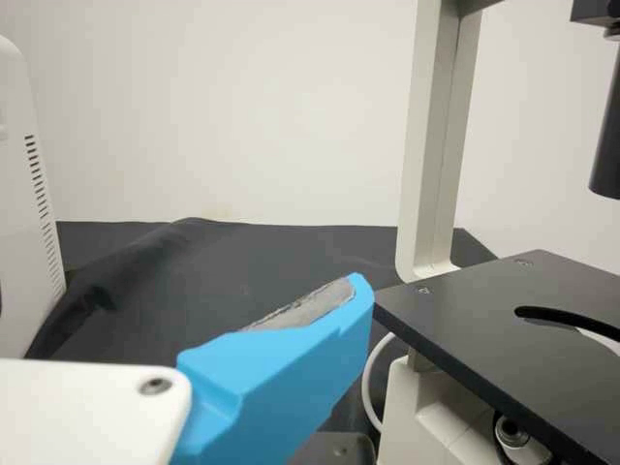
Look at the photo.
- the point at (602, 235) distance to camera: 1.145 metres
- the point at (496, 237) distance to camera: 1.184 metres
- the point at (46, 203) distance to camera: 0.609 metres
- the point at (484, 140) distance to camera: 1.104 metres
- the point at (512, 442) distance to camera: 0.228 metres
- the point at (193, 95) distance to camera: 1.161 metres
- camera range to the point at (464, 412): 0.327 metres
